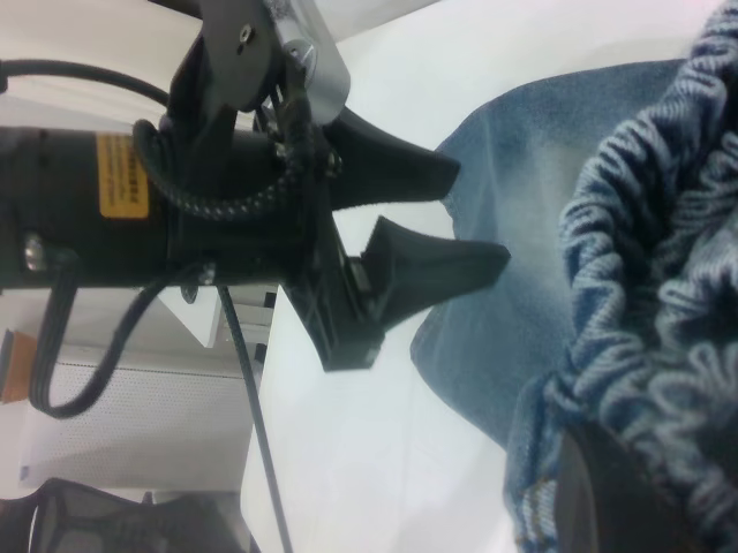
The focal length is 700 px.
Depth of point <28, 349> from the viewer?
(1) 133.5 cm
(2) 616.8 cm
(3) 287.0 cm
(3) 287.0 cm
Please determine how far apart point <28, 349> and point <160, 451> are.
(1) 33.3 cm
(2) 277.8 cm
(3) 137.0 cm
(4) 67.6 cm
(4) 67.6 cm
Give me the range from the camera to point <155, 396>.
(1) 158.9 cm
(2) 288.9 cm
(2) 288.9 cm
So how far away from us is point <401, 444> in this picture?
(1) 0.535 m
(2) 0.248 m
(1) 0.535 m
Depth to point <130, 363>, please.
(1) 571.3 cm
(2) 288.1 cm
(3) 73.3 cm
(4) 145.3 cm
(2) 288.1 cm
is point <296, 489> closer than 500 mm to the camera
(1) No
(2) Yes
(1) No
